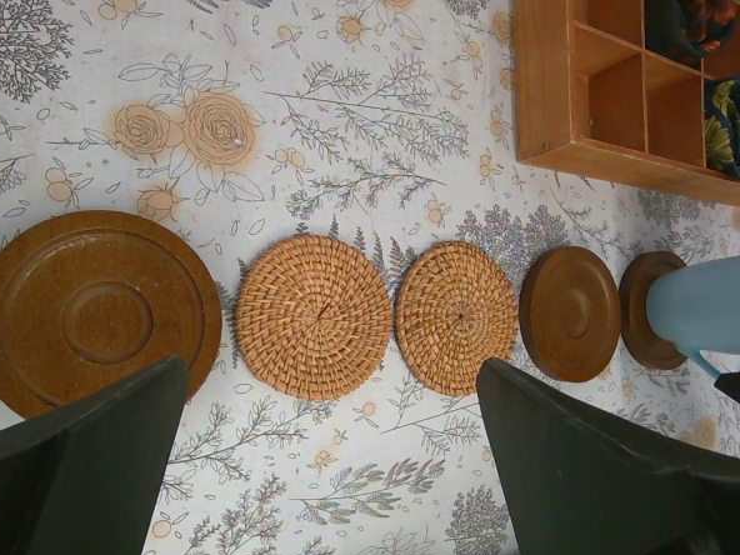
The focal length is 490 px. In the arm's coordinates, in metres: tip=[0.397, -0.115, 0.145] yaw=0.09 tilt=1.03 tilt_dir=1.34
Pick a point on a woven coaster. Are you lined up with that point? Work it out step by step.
Woven coaster: pixel (313, 318)
Where the gripper would land if lowered vertically: (220, 356)
Error right in the image ≈ 0.051 m
Error up in the image ≈ 0.021 m
Image right, in the arm's axes = (cos(yaw), sin(yaw)) = (cos(0.09), sin(0.09)) = (0.996, 0.090)
Image up, in the arm's axes = (-sin(yaw), cos(yaw)) = (-0.090, 0.996)
Move = error right · image right + error up · image up = 0.051 · (0.996, 0.090) + 0.021 · (-0.090, 0.996) = (0.049, 0.026) m
Goal = tip + move = (0.397, -0.115) + (0.049, 0.026) = (0.446, -0.089) m
Length of the move = √(0.049² + 0.026²) = 0.055 m
Lined up (within 0.02 m)? 0.055 ≥ 0.02, so no
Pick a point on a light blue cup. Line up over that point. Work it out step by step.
Light blue cup: pixel (694, 300)
Where the gripper would land if lowered vertically: (220, 356)
Error right in the image ≈ 0.367 m
Error up in the image ≈ 0.042 m
Image right, in the arm's axes = (cos(yaw), sin(yaw)) = (cos(0.09), sin(0.09)) = (0.996, 0.090)
Image up, in the arm's axes = (-sin(yaw), cos(yaw)) = (-0.090, 0.996)
Move = error right · image right + error up · image up = 0.367 · (0.996, 0.090) + 0.042 · (-0.090, 0.996) = (0.362, 0.075) m
Goal = tip + move = (0.397, -0.115) + (0.362, 0.075) = (0.759, -0.040) m
Length of the move = √(0.362² + 0.075²) = 0.370 m
Lined up before the move (within 0.02 m)? 0.370 ≥ 0.02, so no
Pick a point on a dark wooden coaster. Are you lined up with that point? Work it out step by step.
Dark wooden coaster: pixel (569, 293)
Where the gripper would land if lowered vertically: (220, 356)
Error right in the image ≈ 0.273 m
Error up in the image ≈ 0.048 m
Image right, in the arm's axes = (cos(yaw), sin(yaw)) = (cos(0.09), sin(0.09)) = (0.996, 0.090)
Image up, in the arm's axes = (-sin(yaw), cos(yaw)) = (-0.090, 0.996)
Move = error right · image right + error up · image up = 0.273 · (0.996, 0.090) + 0.048 · (-0.090, 0.996) = (0.268, 0.072) m
Goal = tip + move = (0.397, -0.115) + (0.268, 0.072) = (0.665, -0.043) m
Length of the move = √(0.268² + 0.072²) = 0.278 m
Lined up (within 0.02 m)? 0.278 ≥ 0.02, so no
